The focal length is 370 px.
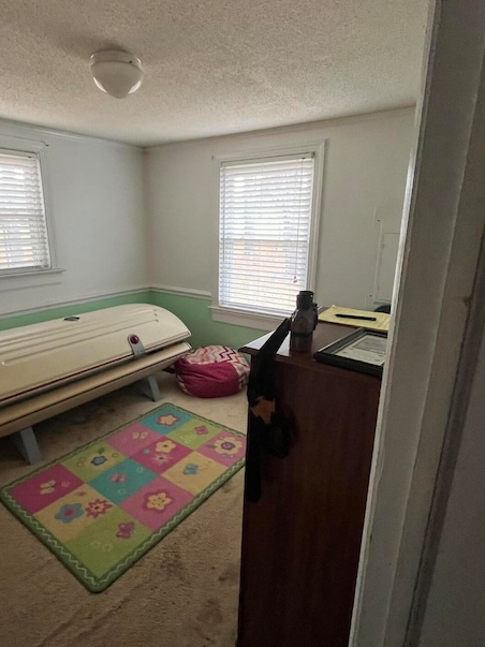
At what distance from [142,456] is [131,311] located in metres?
1.38

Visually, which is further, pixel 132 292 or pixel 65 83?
pixel 132 292

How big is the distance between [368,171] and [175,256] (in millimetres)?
2054

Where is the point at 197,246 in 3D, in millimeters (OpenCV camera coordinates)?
(-481, -798, 3761)

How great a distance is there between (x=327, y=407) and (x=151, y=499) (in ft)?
5.04

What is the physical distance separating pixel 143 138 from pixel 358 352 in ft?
10.7

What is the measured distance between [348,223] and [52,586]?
2.93 m

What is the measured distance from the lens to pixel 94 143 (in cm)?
335

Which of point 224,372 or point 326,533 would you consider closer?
point 326,533

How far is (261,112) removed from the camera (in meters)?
2.63

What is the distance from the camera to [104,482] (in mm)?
2141

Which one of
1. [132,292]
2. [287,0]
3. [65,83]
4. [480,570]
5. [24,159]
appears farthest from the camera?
[132,292]

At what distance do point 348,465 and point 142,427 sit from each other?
2121 millimetres

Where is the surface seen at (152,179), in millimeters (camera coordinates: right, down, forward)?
(-982, -1544, 3861)

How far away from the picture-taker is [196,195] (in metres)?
3.63

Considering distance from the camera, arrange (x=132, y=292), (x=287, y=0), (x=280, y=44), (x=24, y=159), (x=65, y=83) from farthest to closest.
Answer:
1. (x=132, y=292)
2. (x=24, y=159)
3. (x=65, y=83)
4. (x=280, y=44)
5. (x=287, y=0)

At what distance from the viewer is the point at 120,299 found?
3.91m

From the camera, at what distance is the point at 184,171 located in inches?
143

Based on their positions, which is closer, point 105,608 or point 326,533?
point 326,533

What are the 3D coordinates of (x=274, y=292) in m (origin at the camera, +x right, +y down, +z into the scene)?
(0.27, -0.29, 3.46)

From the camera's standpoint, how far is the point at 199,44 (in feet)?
5.25

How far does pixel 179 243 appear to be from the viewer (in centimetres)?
387

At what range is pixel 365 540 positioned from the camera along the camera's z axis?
0.49 m
